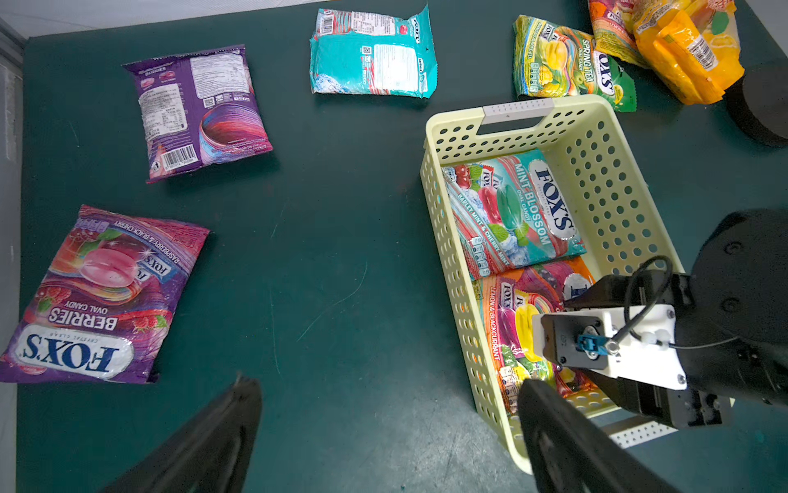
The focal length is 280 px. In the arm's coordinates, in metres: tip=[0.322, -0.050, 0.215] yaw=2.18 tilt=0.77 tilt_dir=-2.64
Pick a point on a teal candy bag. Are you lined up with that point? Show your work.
Teal candy bag: at (373, 52)
Spot straight below the gripper: (370, 349)
Gap right in the image ~ -0.002 m
Gap up in the image ~ 0.344 m
Image right, in the arm's axes = (cos(yaw), sin(yaw)) = (cos(2.18), sin(2.18)) = (-0.572, 0.820)
Image up, in the arm's axes = (-sin(yaw), cos(yaw)) = (-0.820, -0.572)
Move = gap right * image right + gap up * image up = -0.002 * (-0.572, 0.820) + 0.344 * (-0.820, -0.572) = (-0.281, -0.198) m
New position = tip + move = (0.322, -0.050) + (-0.281, -0.198) = (0.041, -0.248) m
Length of the move = sqrt((-0.281)**2 + (-0.198)**2) = 0.344 m
Lined up (within 0.02 m)? 0.344 >= 0.02, so no
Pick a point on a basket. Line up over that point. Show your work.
Basket: at (578, 136)
Spot straight below the gripper: (370, 349)
Gap right in the image ~ 0.246 m
Gap up in the image ~ 0.226 m
Image right, in the arm's axes = (cos(yaw), sin(yaw)) = (cos(2.18), sin(2.18)) = (-0.572, 0.820)
Image up, in the arm's axes = (-sin(yaw), cos(yaw)) = (-0.820, -0.572)
Move = gap right * image right + gap up * image up = 0.246 * (-0.572, 0.820) + 0.226 * (-0.820, -0.572) = (-0.326, 0.072) m
New position = tip + move = (0.322, -0.050) + (-0.326, 0.072) = (-0.004, 0.022) m
Length of the move = sqrt((-0.326)**2 + 0.072**2) = 0.334 m
Lined up to begin with (within 0.02 m)? 0.334 >= 0.02, so no
